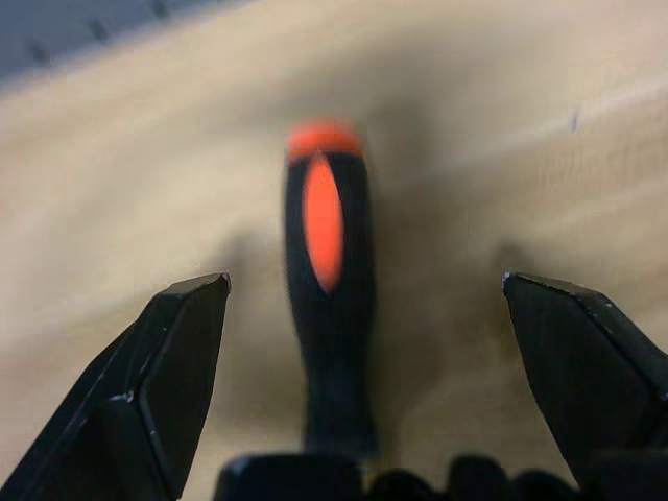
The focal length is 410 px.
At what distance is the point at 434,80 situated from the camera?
146mm

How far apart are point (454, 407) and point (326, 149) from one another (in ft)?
0.25

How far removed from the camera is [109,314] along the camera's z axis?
0.446ft

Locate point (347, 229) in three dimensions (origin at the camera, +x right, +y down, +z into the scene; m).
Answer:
(0.003, -0.006, 0.106)

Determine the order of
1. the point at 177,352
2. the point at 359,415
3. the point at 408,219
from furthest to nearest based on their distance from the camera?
the point at 408,219 > the point at 359,415 > the point at 177,352

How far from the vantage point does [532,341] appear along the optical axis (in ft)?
0.29

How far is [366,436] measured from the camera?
10.3 cm

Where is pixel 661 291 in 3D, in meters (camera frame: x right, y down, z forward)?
(0.091, 0.011, 0.112)

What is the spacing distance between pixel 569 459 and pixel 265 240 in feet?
0.32

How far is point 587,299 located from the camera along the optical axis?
0.07 meters

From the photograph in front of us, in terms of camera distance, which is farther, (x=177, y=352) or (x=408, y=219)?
(x=408, y=219)

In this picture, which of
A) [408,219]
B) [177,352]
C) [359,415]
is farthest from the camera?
[408,219]

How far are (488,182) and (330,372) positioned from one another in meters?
0.08

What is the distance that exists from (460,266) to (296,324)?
5.2 centimetres

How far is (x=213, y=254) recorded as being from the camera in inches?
5.33

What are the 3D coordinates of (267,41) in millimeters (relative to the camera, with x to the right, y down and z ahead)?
(-26, -84, 163)

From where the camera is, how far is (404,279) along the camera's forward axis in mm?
123

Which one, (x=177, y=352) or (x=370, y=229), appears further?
(x=370, y=229)

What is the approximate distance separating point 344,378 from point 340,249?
0.03 meters

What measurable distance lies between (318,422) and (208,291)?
4.2 cm

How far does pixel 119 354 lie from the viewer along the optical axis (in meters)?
0.07

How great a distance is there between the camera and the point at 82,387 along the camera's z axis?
62 mm
